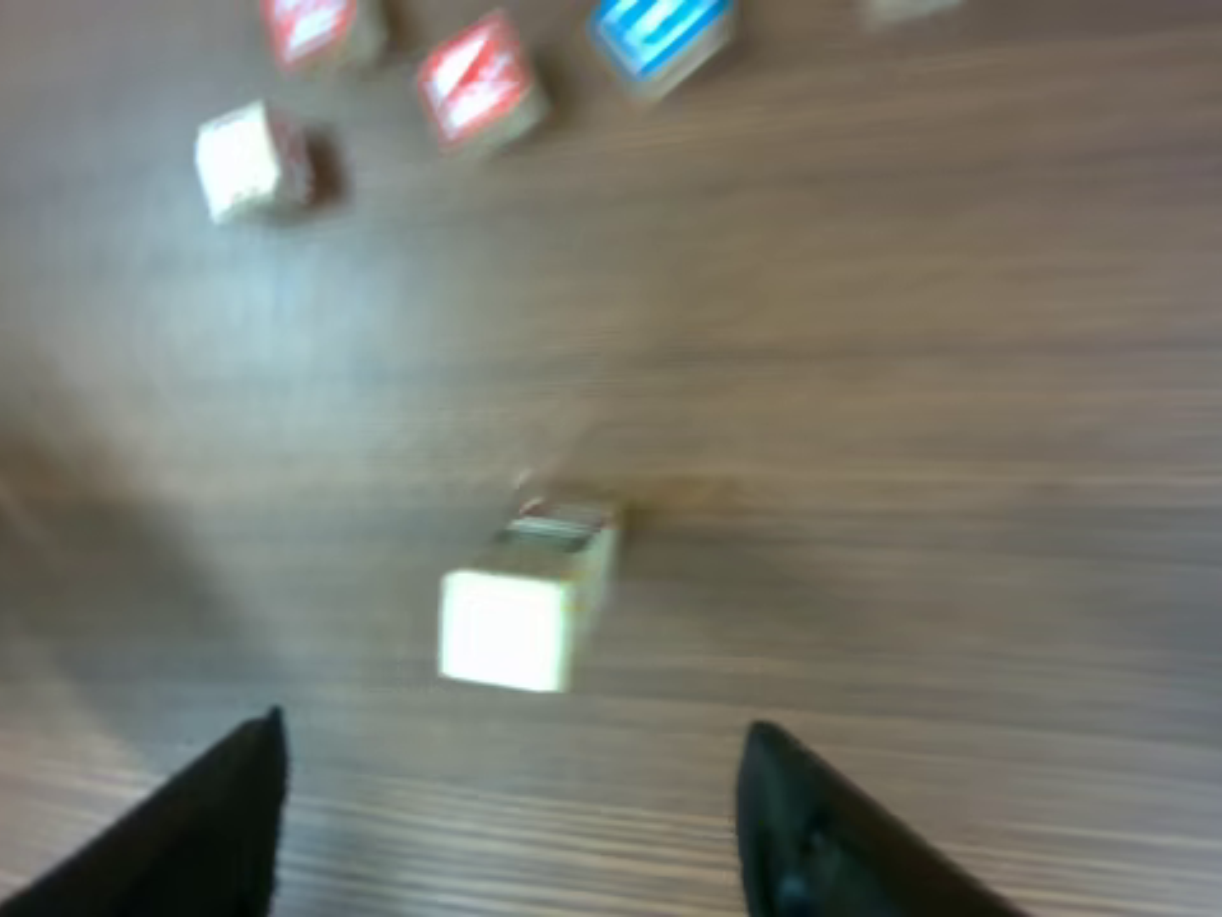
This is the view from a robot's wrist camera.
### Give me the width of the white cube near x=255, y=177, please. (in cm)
4.2 centimetres

